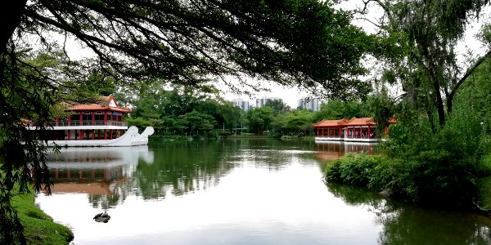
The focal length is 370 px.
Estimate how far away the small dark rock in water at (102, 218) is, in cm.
715.6
